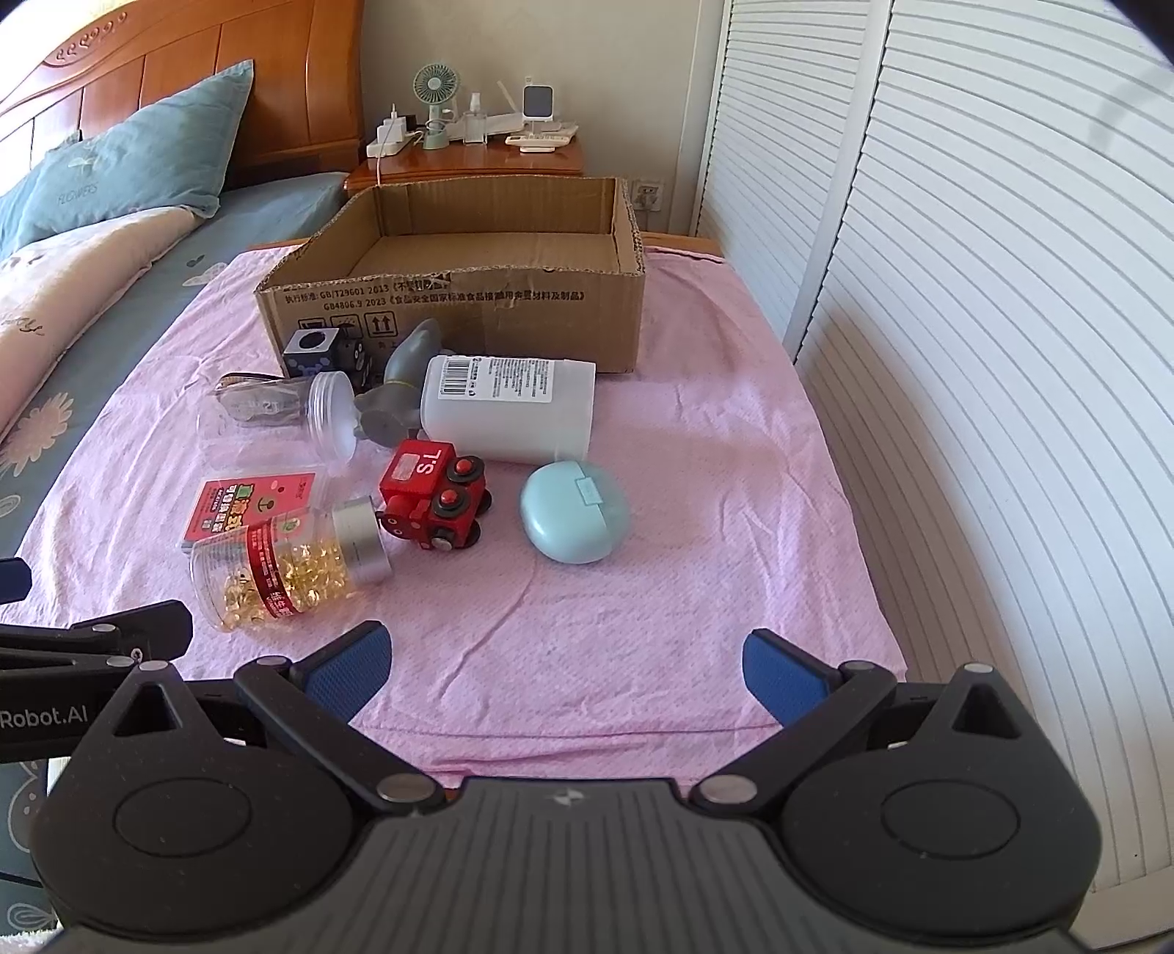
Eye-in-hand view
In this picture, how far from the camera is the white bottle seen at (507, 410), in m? Approx. 0.253 m
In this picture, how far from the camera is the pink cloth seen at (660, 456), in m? Approx. 0.312 m
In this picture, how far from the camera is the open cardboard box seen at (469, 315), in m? Approx. 0.314 m
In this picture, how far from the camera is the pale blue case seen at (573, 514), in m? Approx. 0.254 m
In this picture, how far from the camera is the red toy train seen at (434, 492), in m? Approx. 0.254 m
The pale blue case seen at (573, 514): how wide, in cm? Approx. 5.1 cm
